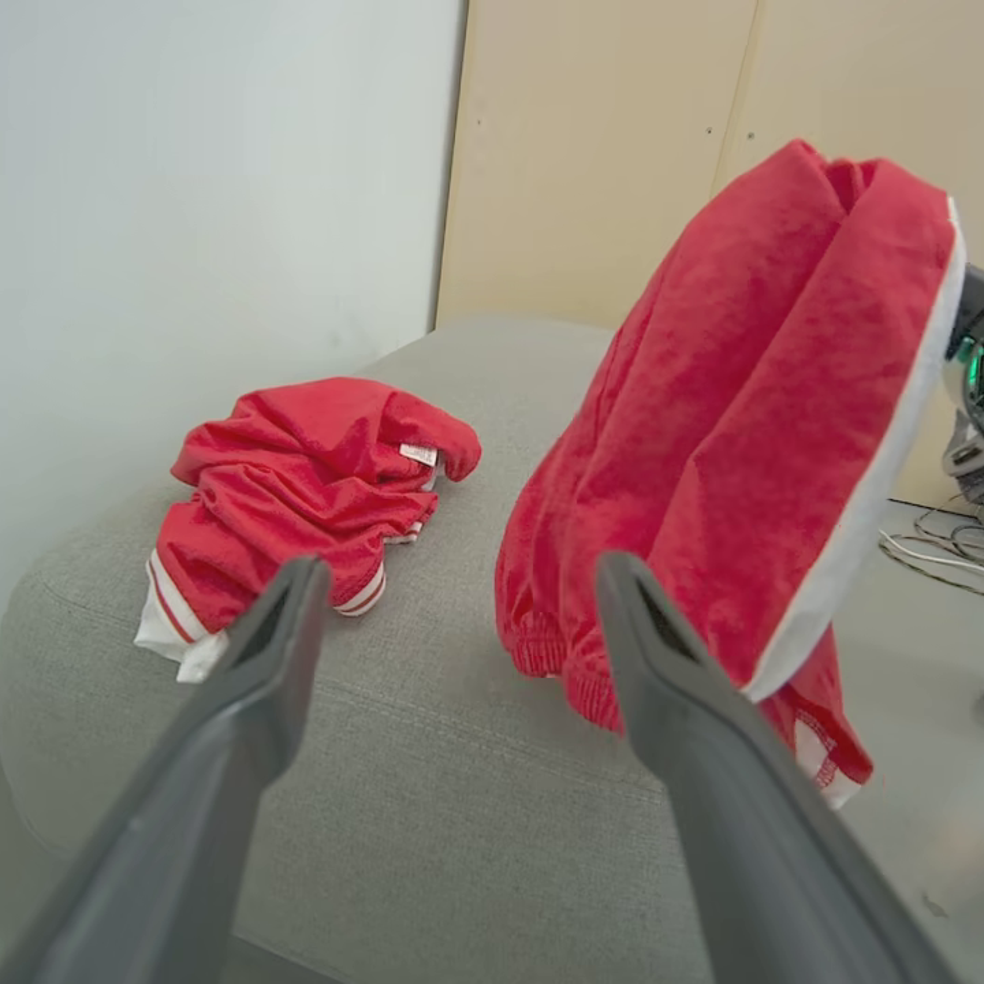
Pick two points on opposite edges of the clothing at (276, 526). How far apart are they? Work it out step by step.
True size ≈ 22.2 cm
Endpoints: (179, 660), (381, 382)
Apparent size = sqrt((381 - 179)^2 + (660 - 382)^2) = 344 px
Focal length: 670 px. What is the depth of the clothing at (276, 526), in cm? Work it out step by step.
Distance = focal length * true size / apparent size = 670 * 22.2 / 344 = 43.2 cm
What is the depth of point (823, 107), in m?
1.214
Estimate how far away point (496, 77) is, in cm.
131.3
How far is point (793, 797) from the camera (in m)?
0.063
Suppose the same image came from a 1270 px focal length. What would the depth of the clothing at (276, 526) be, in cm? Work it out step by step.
Distance = focal length * true size / apparent size = 1270 * 22.2 / 344 = 82.0 cm
